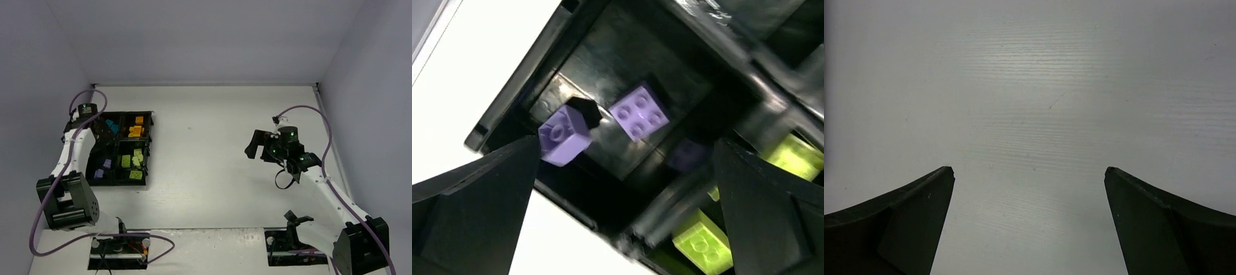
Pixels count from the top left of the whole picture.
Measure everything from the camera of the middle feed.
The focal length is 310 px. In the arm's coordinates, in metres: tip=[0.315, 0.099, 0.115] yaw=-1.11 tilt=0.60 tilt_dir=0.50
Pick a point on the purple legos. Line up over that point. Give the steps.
Purple legos: pixel (638, 112)
Where the gripper would land: (630, 104)
Error right in the image ≈ 0.006 m
Error up in the image ≈ -0.005 m
Image right, in the arm's axes = (cos(yaw), sin(yaw)) = (cos(-1.11), sin(-1.11)) = (0.445, -0.896)
Image up, in the arm's axes = (-sin(yaw), cos(yaw)) = (0.896, 0.445)
Move = error right × image right + error up × image up = 0.006 × (0.445, -0.896) + (-0.005) × (0.896, 0.445) = (-0.002, -0.008) m
Goal = tip + move = (0.315, 0.099) + (-0.002, -0.008) = (0.313, 0.091) m
Length of the move = √((-0.002)² + (-0.008)²) = 0.008 m
Lined up before the move (within 0.02 m)? 0.008 < 0.02, so yes
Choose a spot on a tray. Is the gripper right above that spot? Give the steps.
Tray: pixel (536, 65)
Where the gripper would land: (630, 104)
Error right in the image ≈ -0.046 m
Error up in the image ≈ 0.036 m
Image right, in the arm's axes = (cos(yaw), sin(yaw)) = (cos(-1.11), sin(-1.11)) = (0.445, -0.896)
Image up, in the arm's axes = (-sin(yaw), cos(yaw)) = (0.896, 0.445)
Move = error right × image right + error up × image up = -0.046 × (0.445, -0.896) + 0.036 × (0.896, 0.445) = (0.012, 0.057) m
Goal = tip + move = (0.315, 0.099) + (0.012, 0.057) = (0.327, 0.156) m
Length of the move = √(0.012² + 0.057²) = 0.058 m
Lined up (within 0.02 m)? 0.058 ≥ 0.02, so no
